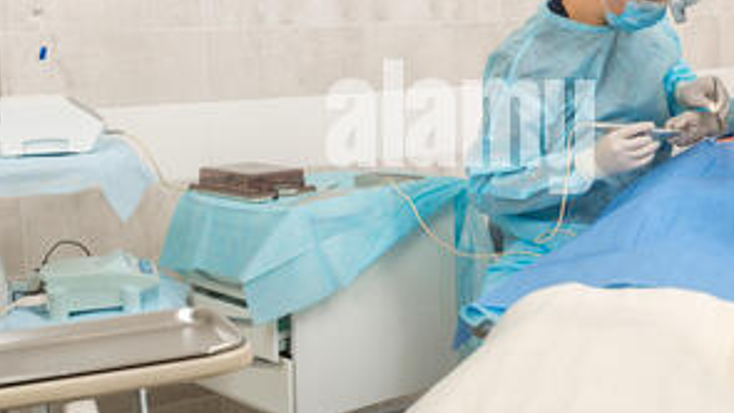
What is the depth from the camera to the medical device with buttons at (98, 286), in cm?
186.6
